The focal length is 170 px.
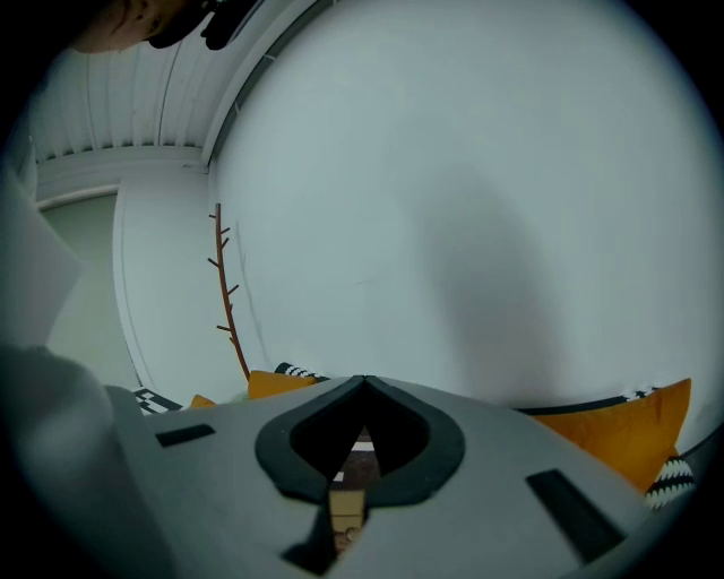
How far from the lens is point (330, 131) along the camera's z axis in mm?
435

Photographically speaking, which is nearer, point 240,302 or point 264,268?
point 264,268

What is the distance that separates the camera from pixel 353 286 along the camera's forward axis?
48.2 cm

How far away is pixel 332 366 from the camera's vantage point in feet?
1.945

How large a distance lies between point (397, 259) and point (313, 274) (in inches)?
12.01

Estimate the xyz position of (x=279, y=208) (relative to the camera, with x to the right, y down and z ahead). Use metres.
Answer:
(-0.358, -0.330, 0.629)

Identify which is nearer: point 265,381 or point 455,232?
point 455,232

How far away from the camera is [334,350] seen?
57.0cm

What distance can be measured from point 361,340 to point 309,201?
0.490 metres

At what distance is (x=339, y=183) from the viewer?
45.3cm

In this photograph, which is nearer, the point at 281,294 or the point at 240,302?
the point at 281,294

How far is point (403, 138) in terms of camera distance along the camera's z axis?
1.073ft

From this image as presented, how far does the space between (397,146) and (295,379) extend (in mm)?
799

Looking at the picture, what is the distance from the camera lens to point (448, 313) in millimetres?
344

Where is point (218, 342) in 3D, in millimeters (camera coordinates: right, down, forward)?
(-1279, 476, 1172)

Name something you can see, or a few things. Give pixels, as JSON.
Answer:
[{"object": "cover", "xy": [344, 502]}]

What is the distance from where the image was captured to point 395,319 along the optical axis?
1.390 ft

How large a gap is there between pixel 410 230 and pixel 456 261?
123 millimetres
